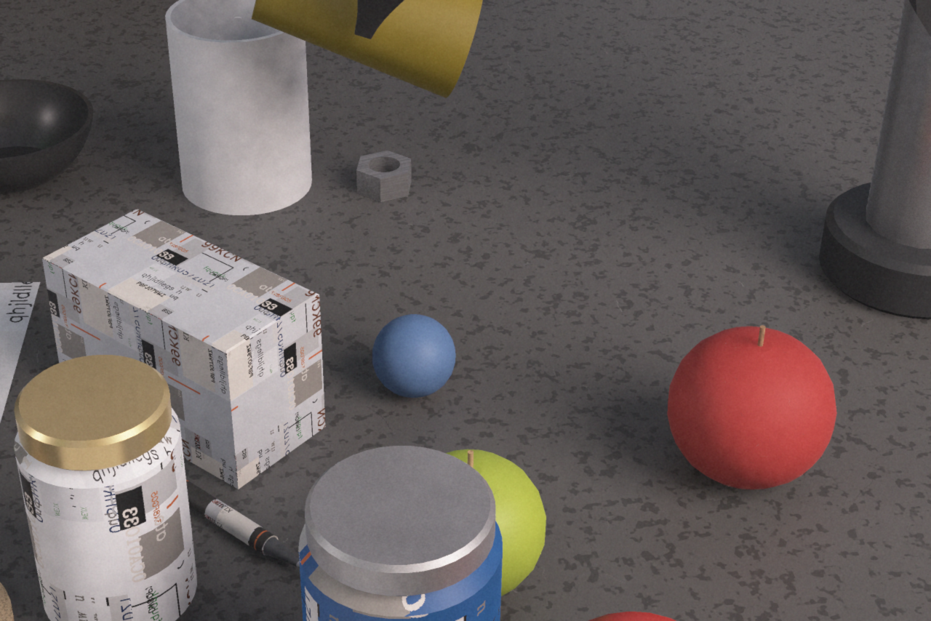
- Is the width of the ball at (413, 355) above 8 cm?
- no
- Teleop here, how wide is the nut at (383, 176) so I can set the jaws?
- roughly 3.3 cm
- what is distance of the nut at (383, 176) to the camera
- roughly 96.5 cm
